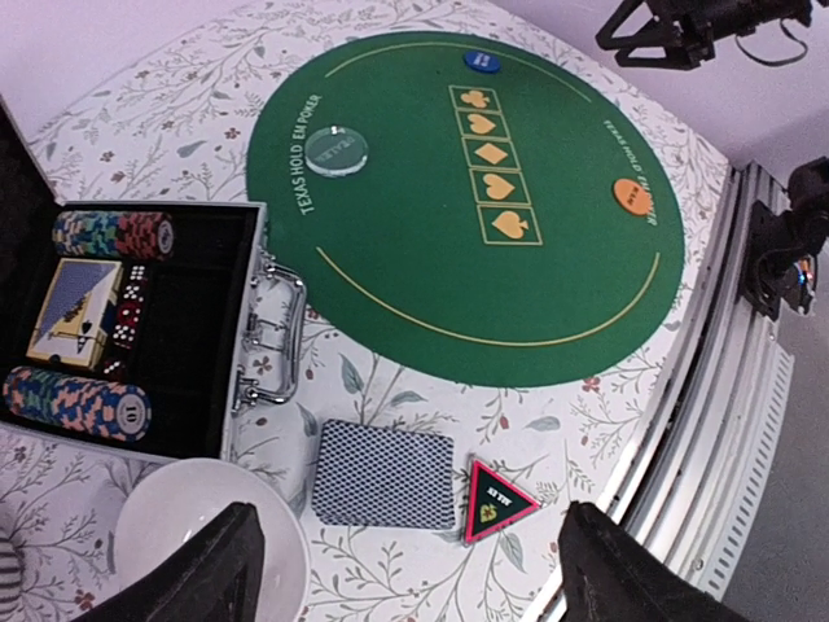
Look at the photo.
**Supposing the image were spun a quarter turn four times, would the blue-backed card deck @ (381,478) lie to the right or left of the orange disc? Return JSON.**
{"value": "left"}

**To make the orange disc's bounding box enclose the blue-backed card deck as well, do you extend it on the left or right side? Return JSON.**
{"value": "left"}

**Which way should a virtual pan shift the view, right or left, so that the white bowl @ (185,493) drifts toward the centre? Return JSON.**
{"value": "left"}

